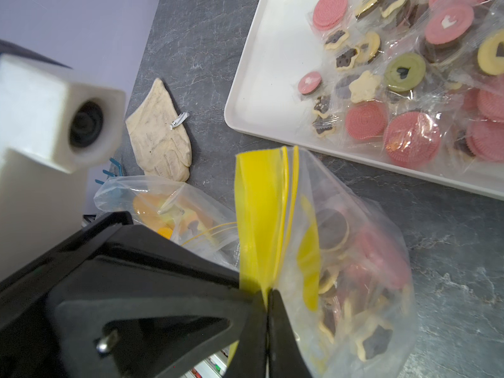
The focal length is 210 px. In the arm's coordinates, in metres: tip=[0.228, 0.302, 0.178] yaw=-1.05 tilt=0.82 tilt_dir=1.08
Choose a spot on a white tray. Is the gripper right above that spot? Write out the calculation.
White tray: at (283, 51)
Going straight down, the gripper lands at: (339, 260)
Offset right in the image ≈ -0.060 m
Offset up in the image ≈ 0.267 m
Image right, in the arm's axes = (cos(yaw), sin(yaw)) = (cos(-1.05), sin(-1.05)) = (0.498, -0.867)
Image up, in the arm's axes = (-sin(yaw), cos(yaw)) = (0.867, 0.498)
Move = offset right * image right + offset up * image up = -0.060 * (0.498, -0.867) + 0.267 * (0.867, 0.498) = (0.202, 0.185) m
Target = tip + move = (0.228, 0.302) + (0.202, 0.185) = (0.430, 0.487) m
Length of the move = sqrt(0.202^2 + 0.185^2) = 0.274 m
Lined up (within 0.02 m)? 0.274 >= 0.02, so no
